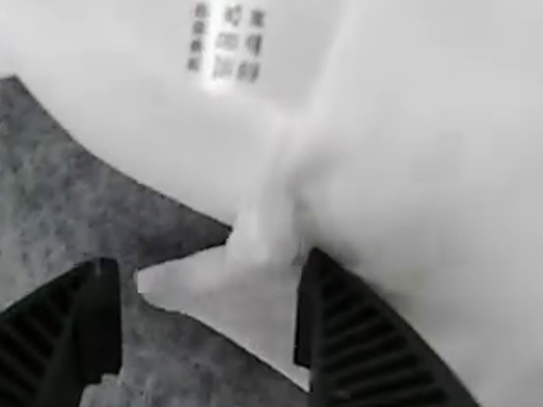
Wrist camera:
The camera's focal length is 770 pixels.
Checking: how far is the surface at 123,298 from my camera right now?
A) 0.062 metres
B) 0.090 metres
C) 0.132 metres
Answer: C)
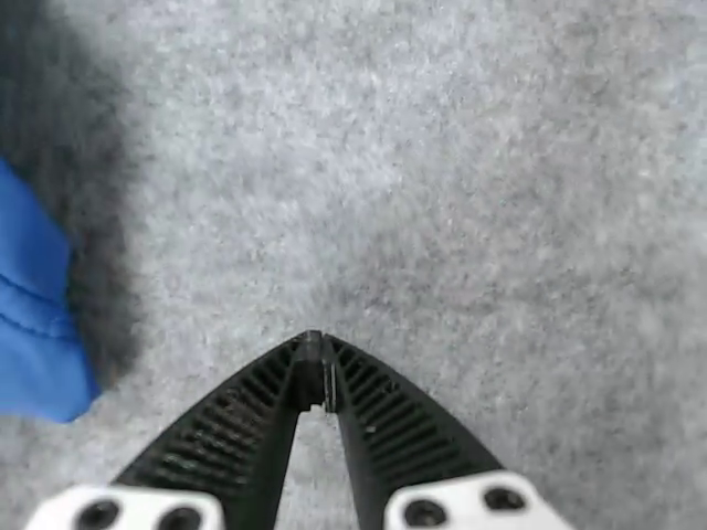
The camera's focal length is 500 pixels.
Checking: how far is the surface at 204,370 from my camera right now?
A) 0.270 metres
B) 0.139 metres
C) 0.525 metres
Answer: B)
